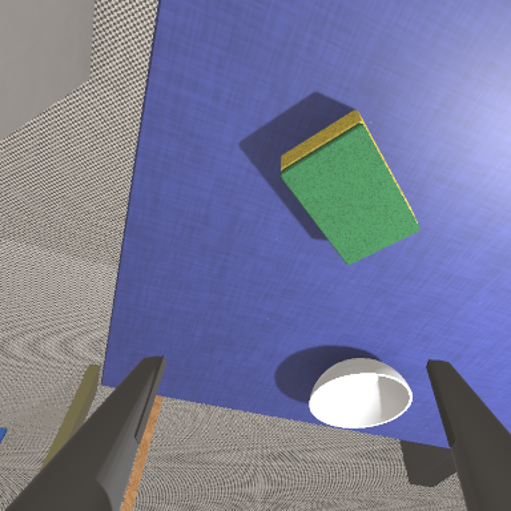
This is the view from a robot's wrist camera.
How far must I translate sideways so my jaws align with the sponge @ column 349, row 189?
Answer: right: 35 mm
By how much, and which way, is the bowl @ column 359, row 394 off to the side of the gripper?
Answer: right: 75 mm
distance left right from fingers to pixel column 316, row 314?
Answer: right: 16 mm
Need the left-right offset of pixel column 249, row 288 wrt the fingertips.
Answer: left: 50 mm
